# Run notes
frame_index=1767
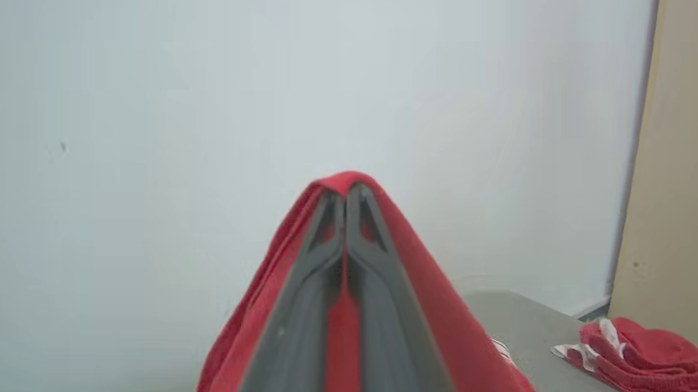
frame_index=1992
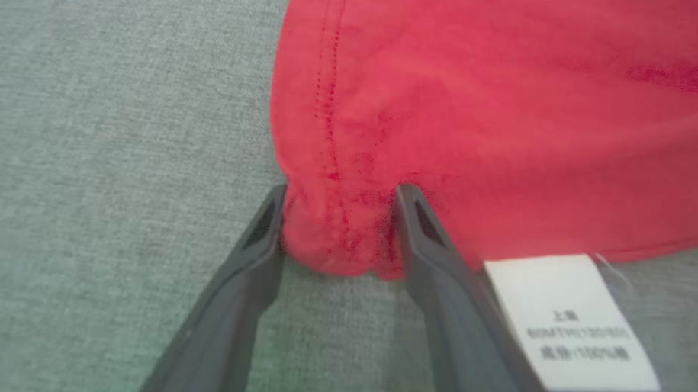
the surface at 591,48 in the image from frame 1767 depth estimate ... 97.6 cm
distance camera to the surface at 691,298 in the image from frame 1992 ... 10.5 cm
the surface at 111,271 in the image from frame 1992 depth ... 9.3 cm
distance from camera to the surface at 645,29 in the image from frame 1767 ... 107.3 cm
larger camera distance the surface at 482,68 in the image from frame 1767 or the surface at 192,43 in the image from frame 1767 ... the surface at 482,68 in the image from frame 1767
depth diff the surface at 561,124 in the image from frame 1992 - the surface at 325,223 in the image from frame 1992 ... 2.4 cm
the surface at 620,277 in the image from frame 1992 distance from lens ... 10.8 cm
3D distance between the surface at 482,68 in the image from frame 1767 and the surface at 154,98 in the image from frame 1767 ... 63.4 cm
